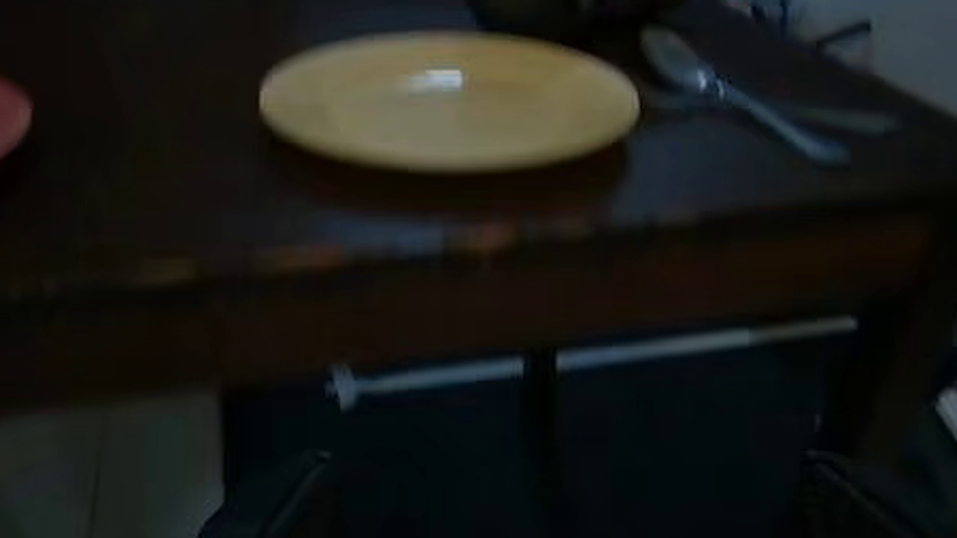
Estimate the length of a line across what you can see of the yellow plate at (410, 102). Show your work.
Real span ≈ 19.3 cm
Edge pixels: (260, 102), (636, 102)
Apparent span = 636 − 260 = 376 px
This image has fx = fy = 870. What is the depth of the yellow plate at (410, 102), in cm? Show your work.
Depth = focal length × real span / apparent span = 870 × 19.3 / 376 = 44.7 cm
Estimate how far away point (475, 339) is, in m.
0.404
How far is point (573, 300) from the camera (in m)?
0.403
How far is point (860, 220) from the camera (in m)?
0.422
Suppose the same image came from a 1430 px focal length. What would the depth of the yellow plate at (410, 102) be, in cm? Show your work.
Depth = focal length × real span / apparent span = 1430 × 19.3 / 376 = 73.4 cm
